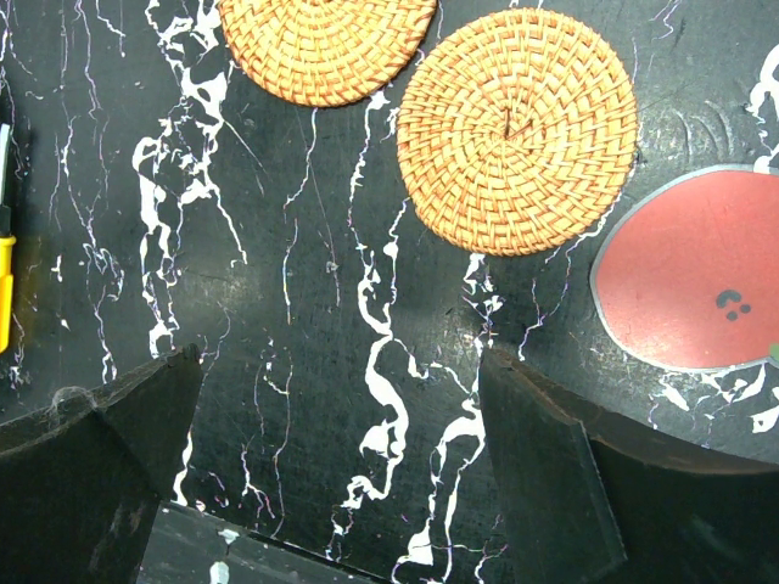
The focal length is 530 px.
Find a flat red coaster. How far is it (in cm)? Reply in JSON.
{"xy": [724, 267], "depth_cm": 20.5}
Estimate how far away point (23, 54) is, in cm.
30.5
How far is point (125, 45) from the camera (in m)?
0.281
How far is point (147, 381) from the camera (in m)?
0.114
